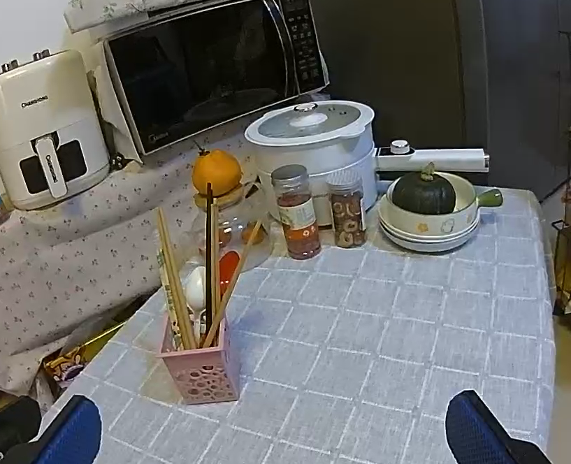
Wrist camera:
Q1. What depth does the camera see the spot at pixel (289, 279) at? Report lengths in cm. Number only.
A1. 67.1

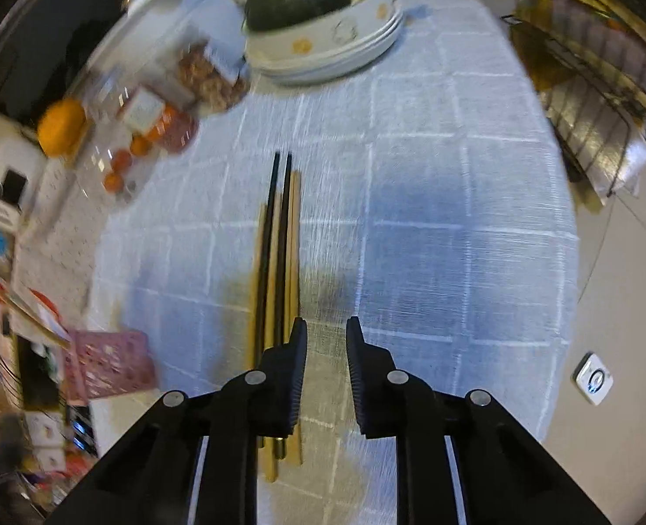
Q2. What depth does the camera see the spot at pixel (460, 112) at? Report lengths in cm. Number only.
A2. 16.6

